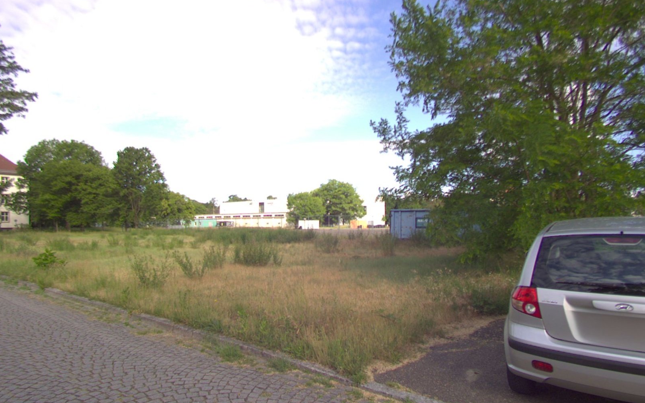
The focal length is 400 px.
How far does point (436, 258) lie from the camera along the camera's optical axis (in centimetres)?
1064

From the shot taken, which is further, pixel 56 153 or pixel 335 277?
pixel 56 153

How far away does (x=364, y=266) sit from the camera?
11019 mm

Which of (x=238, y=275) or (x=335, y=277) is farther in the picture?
(x=238, y=275)

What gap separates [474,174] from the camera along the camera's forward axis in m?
8.69

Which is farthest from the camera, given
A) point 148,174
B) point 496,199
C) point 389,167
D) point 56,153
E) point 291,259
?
point 56,153

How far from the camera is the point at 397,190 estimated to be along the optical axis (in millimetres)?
8997

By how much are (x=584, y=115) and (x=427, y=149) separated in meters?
3.51

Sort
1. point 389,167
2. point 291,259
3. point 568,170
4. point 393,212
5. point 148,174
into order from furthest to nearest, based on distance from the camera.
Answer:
point 148,174
point 393,212
point 291,259
point 389,167
point 568,170

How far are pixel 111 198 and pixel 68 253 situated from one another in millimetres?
42791

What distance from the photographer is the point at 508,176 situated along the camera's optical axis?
9855 millimetres

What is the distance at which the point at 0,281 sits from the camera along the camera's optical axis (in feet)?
35.7

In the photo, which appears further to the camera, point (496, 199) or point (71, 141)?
point (71, 141)

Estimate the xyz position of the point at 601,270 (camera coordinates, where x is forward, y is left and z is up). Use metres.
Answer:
(3.33, -2.23, -0.54)

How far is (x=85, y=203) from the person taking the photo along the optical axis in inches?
2220

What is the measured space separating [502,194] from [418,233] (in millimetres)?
10371

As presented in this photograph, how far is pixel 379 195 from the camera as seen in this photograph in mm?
9008

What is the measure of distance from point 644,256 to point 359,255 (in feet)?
36.2

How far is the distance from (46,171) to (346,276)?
6559cm

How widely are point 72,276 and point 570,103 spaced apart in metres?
11.9

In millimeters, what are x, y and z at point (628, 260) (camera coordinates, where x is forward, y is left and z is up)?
(3296, -2410, -459)

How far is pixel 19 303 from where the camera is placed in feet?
24.3

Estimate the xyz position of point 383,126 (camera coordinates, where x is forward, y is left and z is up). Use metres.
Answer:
(10.32, -1.54, 1.83)
